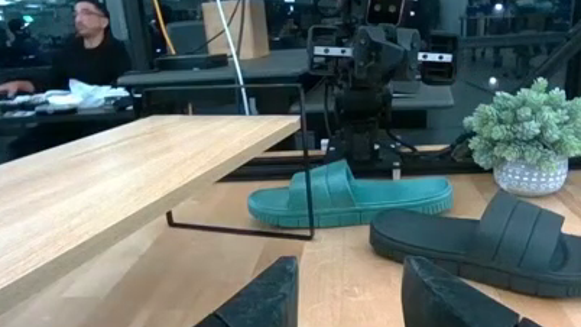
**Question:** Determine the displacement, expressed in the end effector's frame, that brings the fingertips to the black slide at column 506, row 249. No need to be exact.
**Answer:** Right 16 cm, then down 13 cm, then forward 28 cm

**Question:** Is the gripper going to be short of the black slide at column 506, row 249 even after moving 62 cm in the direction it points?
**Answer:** No

